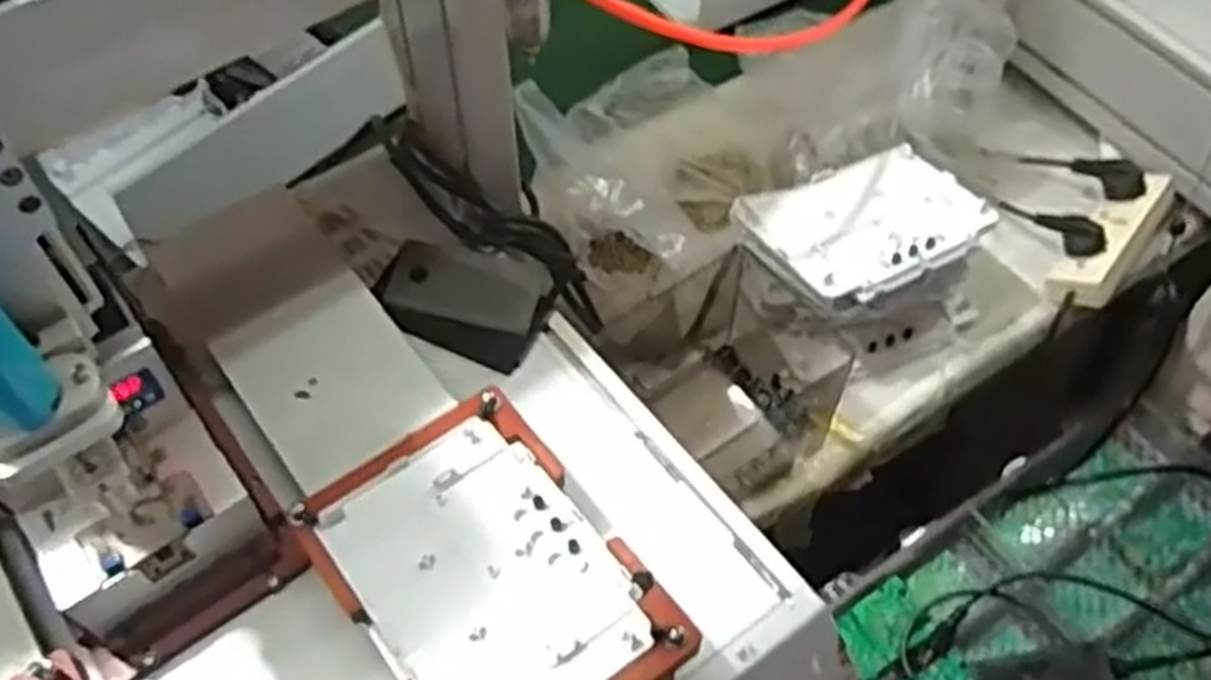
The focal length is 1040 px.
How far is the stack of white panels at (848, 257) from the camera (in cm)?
94.0
